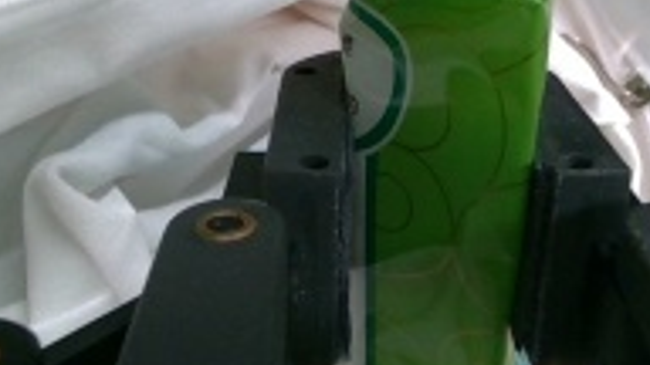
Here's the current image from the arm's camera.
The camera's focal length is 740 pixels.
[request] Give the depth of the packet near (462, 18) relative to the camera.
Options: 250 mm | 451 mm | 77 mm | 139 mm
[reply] 77 mm
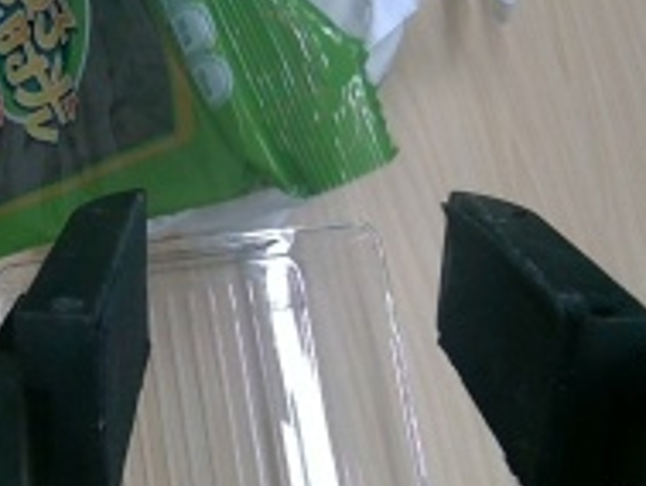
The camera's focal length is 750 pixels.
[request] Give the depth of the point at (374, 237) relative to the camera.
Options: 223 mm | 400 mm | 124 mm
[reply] 400 mm
